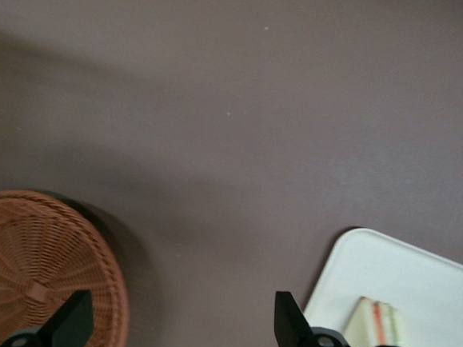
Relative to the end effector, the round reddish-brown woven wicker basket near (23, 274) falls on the left.
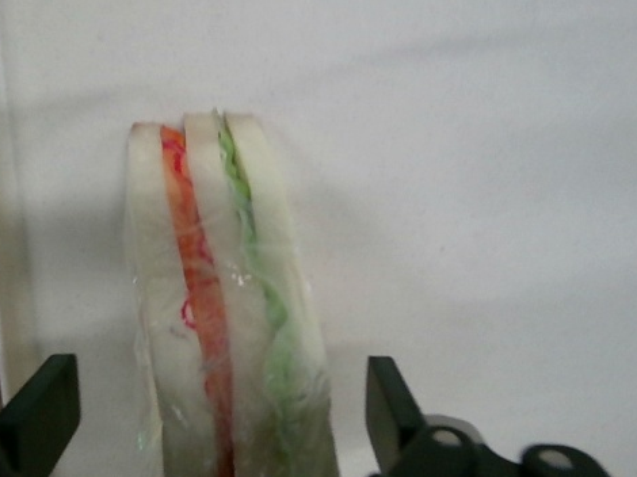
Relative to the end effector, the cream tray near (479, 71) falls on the right.
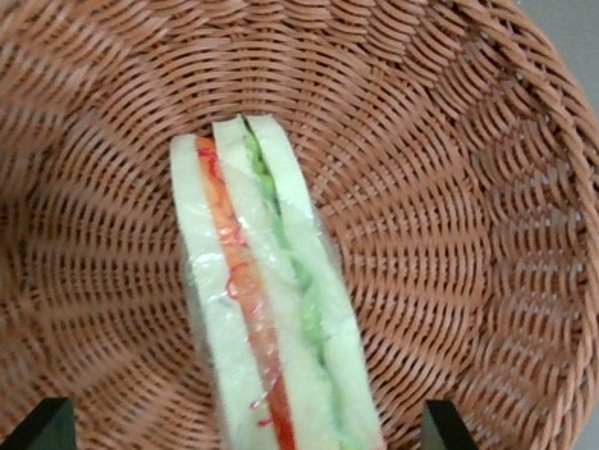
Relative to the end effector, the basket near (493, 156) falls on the right.
